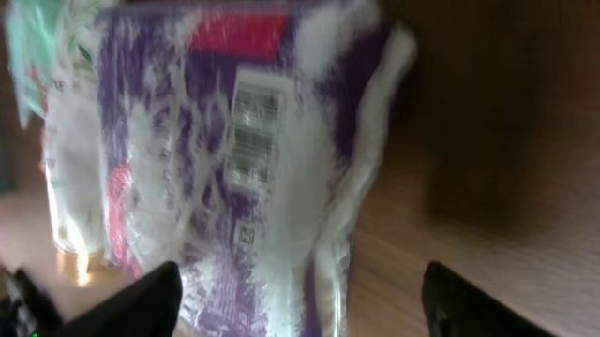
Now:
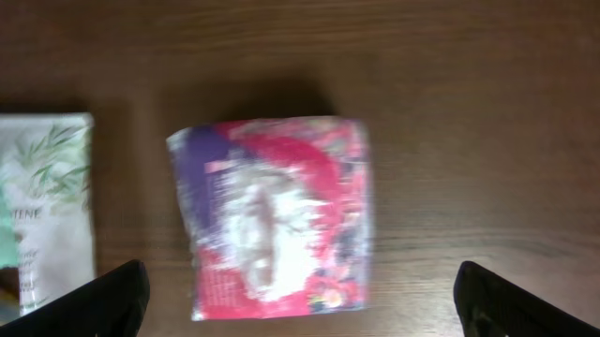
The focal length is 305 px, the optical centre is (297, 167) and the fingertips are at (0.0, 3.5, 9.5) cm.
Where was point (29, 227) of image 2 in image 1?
[53, 100]
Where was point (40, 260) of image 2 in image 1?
[61, 141]
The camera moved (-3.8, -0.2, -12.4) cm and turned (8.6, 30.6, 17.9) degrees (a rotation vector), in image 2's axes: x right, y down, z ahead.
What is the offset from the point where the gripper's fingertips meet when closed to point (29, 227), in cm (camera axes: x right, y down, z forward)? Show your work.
Same point in image 1: (53, 100)
Lens distortion: small
With the camera's turn undone = (53, 100) rotated by (-8.6, -30.6, -17.9) degrees = (-522, 314)
Shift in x = -522 − 29 = -551 px
Pixels from centre = -522 − 297 = -819 px
Depth = (focal length × move right − pixels from centre × move ahead) ÷ shift = (305 × (-3.8) − (-819) × (-12.4)) ÷ (-551) = (-1159 − 10155.6) ÷ (-551) = -11314.6 ÷ (-551) = 20.5 cm
Right of the camera ≈ -18.2 cm
Down from the camera ≈ 4.2 cm
Offset = (right, down, depth) − fingertips = (-18.2, 4.2, 20.5) − (0.0, 3.5, 9.5) = (-18.2, 0.7, 11.0) cm
If I closed now, would that point be between the fingertips? no
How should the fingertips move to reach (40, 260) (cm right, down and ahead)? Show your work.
Same point in image 1: (61, 141)
Lens distortion: small
With the camera's turn undone = (61, 141) rotated by (-8.6, -30.6, -17.9) degrees = (-467, 393)
Shift in x = -467 − 40 = -507 px
Pixels from centre = -467 − 297 = -764 px
Depth = (focal length × move right − pixels from centre × move ahead) ÷ shift = (305 × (-3.8) − (-764) × (-12.4)) ÷ (-507) = (-1159 − 9473.6) ÷ (-507) = -10632.6 ÷ (-507) = 21.0 cm
Right of the camera ≈ -17.9 cm
Down from the camera ≈ 6.5 cm
Offset = (right, down, depth) − fingertips = (-17.9, 6.5, 21.0) − (0.0, 3.5, 9.5) = (-17.9, 3.0, 11.5) cm
If I closed now, would that point be between the fingertips? no
